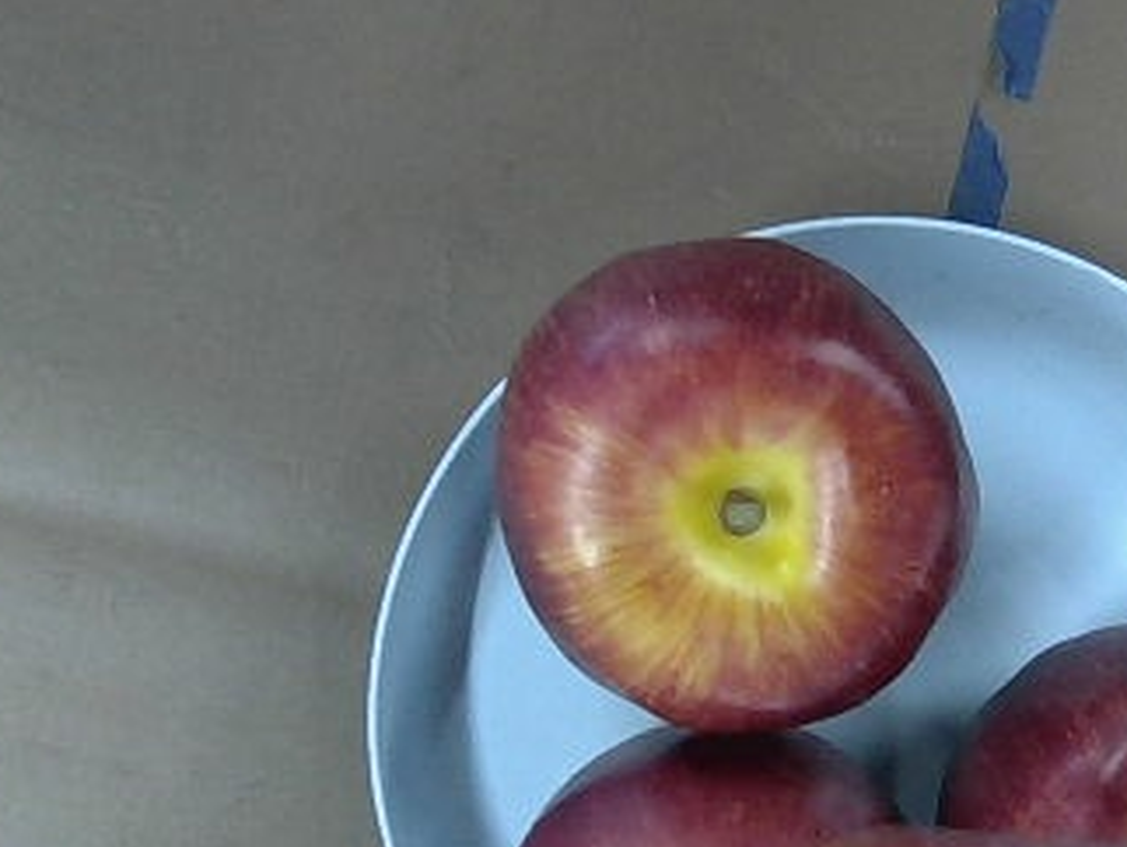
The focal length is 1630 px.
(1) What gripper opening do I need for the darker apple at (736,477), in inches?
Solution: 2.8 in
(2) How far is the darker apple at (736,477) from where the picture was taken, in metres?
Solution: 0.238 m
